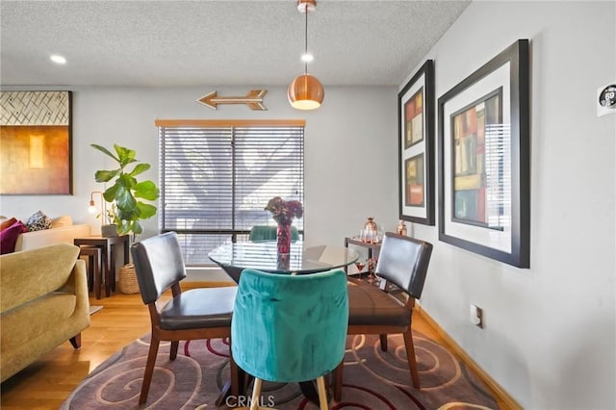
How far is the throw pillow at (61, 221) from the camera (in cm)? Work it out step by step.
Endpoints: (51, 223), (72, 220)
Actual span ~ 25.7 cm
Span in the image = sqrt((72 - 51)**2 + (223 - 220)**2) = 21 px
Focal length ~ 290 px
Depth = focal length * actual span / span in the image = 290 * 25.7 / 21 = 354.9 cm
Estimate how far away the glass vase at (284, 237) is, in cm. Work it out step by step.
Endpoints: (284, 223), (283, 254)
Actual span ~ 20.8 cm
Span in the image = sqrt((284 - 283)**2 + (254 - 223)**2) = 31 px
Depth = focal length * actual span / span in the image = 290 * 20.8 / 31 = 194.6 cm
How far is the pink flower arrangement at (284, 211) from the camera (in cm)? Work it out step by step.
Endpoints: (264, 209), (303, 209)
Actual span ~ 25.7 cm
Span in the image = 303 - 264 = 39 px
Depth = focal length * actual span / span in the image = 290 * 25.7 / 39 = 191.1 cm
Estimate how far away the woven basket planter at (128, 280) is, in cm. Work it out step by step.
Endpoints: (128, 263), (128, 294)
Actual span ~ 35.6 cm
Span in the image = 294 - 263 = 31 px
Depth = focal length * actual span / span in the image = 290 * 35.6 / 31 = 333.0 cm
